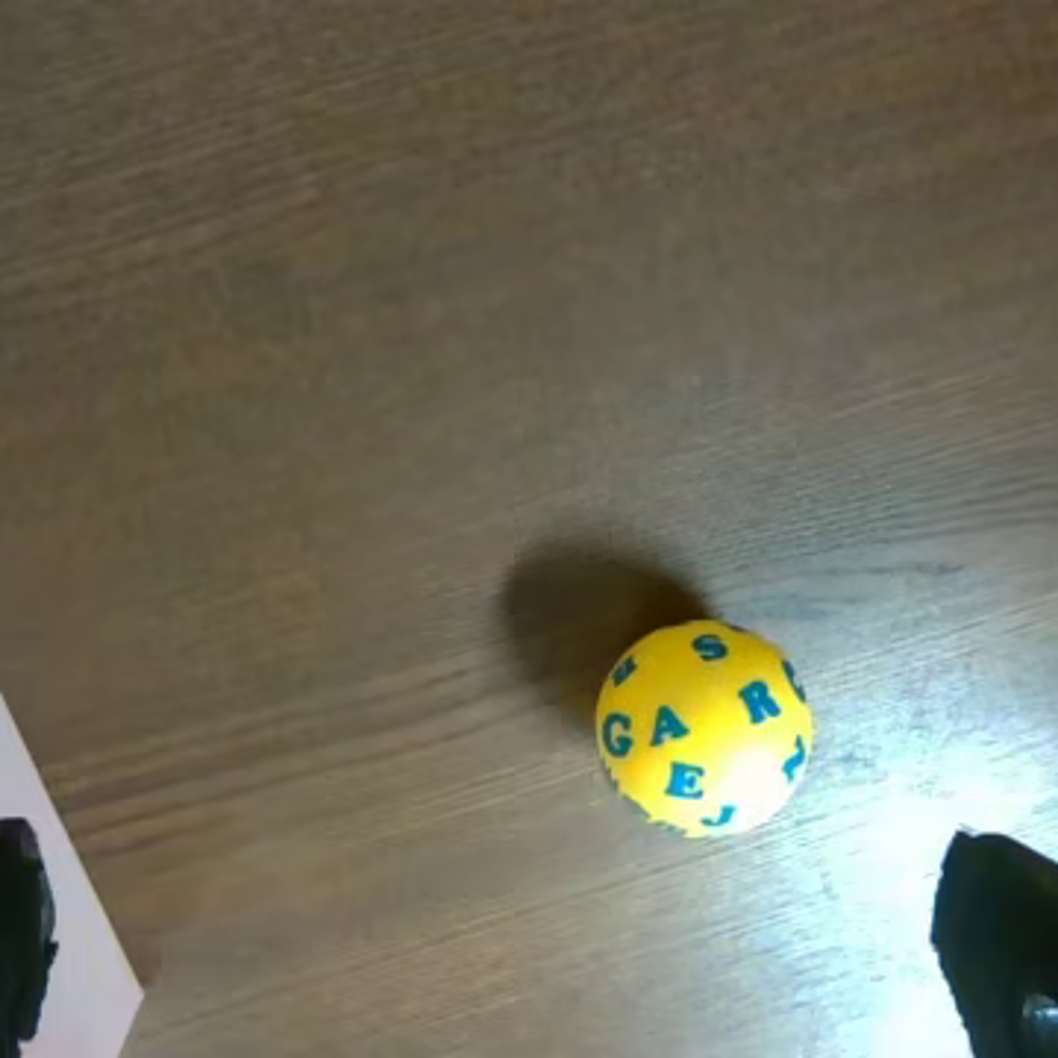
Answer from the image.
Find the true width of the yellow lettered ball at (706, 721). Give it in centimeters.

6.0 cm

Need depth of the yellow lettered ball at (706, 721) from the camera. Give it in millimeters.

265 mm

